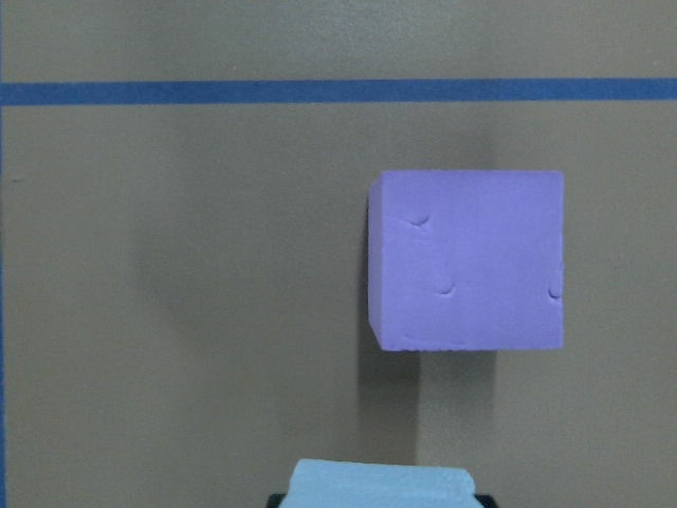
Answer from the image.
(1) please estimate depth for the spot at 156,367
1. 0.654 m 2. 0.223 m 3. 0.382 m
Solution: 2.
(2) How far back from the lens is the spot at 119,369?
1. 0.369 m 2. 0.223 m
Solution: 2.
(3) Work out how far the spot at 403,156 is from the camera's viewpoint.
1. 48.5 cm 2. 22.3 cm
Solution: 2.
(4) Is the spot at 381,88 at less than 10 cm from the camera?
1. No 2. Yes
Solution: 1.
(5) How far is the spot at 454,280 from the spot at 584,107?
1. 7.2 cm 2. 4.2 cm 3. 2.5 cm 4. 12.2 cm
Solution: 4.
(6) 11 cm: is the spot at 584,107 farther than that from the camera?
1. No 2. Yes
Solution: 2.
